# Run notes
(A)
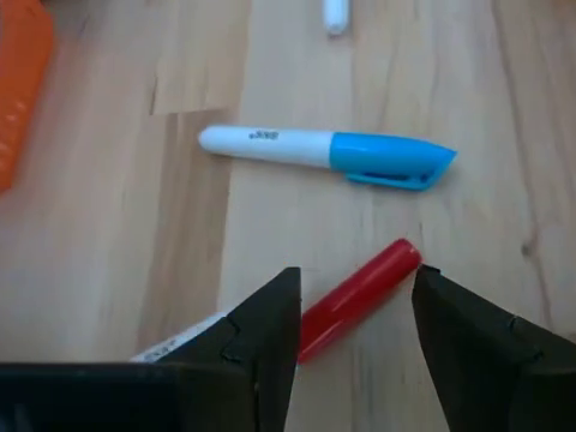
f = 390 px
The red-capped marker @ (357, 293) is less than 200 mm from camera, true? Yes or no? Yes.
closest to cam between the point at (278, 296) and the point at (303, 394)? point at (278, 296)
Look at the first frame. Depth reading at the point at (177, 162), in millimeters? 152
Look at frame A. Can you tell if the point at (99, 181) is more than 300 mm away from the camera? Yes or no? No.
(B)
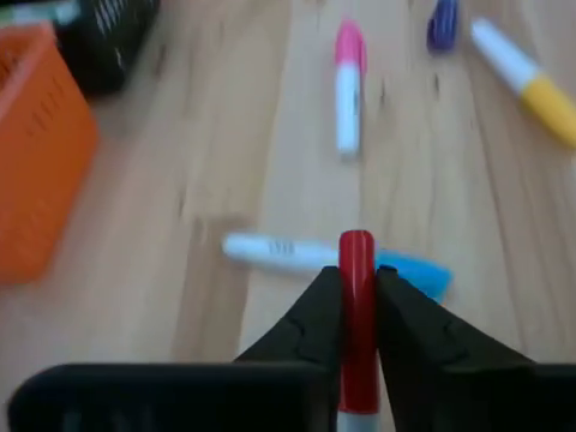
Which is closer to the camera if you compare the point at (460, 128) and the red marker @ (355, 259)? red marker @ (355, 259)
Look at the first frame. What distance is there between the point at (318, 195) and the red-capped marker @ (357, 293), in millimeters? 37
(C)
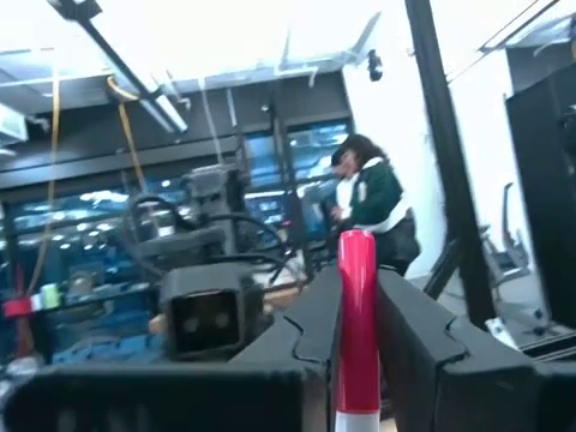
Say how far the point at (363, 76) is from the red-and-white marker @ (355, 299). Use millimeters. 4854
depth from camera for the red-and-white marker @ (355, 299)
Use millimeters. 101
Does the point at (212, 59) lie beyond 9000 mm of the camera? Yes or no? No.
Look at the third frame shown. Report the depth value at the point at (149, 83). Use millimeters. 2957
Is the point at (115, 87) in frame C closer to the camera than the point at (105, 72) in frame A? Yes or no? No.
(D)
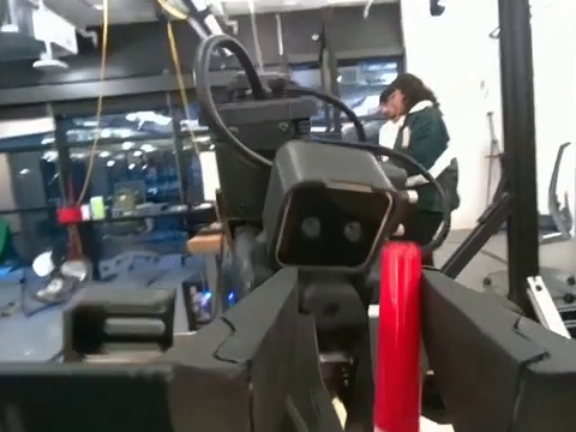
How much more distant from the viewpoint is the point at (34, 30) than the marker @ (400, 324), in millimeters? 4088
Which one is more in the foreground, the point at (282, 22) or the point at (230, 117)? point at (230, 117)
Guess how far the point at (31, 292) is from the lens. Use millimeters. 3926
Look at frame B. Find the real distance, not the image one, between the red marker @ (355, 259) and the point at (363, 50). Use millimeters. 146
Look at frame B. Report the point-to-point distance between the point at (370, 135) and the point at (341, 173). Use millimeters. 24
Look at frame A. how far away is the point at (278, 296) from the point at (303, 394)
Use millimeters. 44
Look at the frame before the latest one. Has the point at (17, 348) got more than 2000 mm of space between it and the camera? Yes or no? Yes.
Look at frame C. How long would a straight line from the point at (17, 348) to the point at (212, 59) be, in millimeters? 3357
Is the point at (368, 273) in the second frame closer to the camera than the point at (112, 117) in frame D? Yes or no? Yes.
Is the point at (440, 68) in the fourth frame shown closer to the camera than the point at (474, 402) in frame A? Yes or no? No.
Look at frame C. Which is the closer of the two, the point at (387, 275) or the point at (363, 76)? point at (387, 275)
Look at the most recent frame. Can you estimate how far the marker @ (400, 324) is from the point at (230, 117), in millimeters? 155
